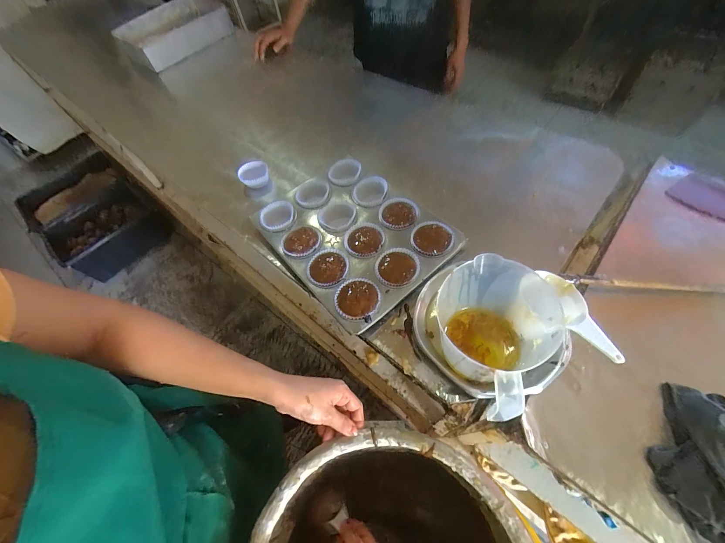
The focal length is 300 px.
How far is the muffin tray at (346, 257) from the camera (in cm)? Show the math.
Edges: (305, 180), (406, 297)
Physical size ~ 28.2 cm
Apparent size = sqrt((406 - 305)**2 + (297 - 180)**2) = 155 px
Depth = focal length * physical size / apparent size = 300 * 28.2 / 155 = 54.6 cm
